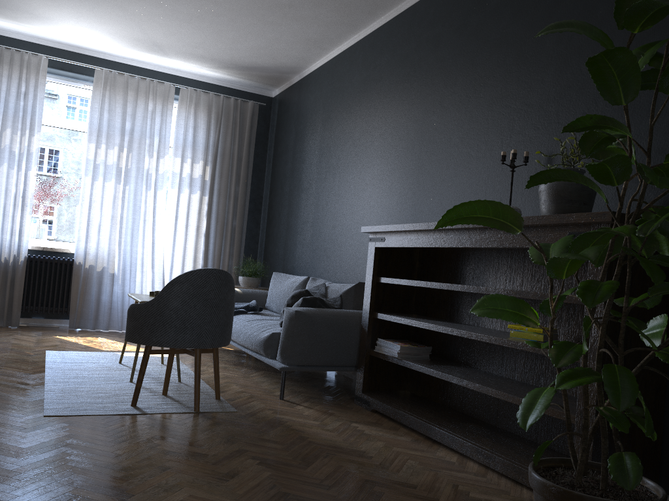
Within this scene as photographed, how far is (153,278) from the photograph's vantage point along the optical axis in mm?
6363

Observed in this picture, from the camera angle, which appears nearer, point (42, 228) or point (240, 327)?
point (240, 327)

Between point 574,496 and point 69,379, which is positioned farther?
point 69,379

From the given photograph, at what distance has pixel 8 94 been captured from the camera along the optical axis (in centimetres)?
575

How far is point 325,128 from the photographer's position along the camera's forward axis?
5.70 meters

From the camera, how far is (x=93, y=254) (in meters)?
6.16

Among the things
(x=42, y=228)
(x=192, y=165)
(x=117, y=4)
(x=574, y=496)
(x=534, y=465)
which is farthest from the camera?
(x=192, y=165)

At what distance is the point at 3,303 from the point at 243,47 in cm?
351

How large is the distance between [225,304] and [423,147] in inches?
71.9

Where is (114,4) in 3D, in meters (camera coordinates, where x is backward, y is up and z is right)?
(-5.05, 2.23, -1.92)

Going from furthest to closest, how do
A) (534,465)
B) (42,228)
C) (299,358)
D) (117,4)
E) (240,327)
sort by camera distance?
(42,228)
(117,4)
(240,327)
(299,358)
(534,465)

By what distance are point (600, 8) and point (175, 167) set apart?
4794mm

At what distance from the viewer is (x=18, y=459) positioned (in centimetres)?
228

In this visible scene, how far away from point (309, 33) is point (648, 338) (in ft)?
14.5

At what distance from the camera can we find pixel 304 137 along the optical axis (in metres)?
6.15

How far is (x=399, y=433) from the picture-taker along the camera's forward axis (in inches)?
125

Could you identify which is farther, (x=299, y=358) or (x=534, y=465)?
(x=299, y=358)

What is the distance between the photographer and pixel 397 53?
180 inches

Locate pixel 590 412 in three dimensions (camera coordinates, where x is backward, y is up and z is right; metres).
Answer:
(-2.20, -0.58, 0.97)

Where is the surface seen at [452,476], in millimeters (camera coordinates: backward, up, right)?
(-2553, -957, 520)

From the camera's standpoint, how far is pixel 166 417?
307 centimetres

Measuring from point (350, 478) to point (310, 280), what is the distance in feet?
8.54

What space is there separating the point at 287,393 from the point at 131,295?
1.40 metres
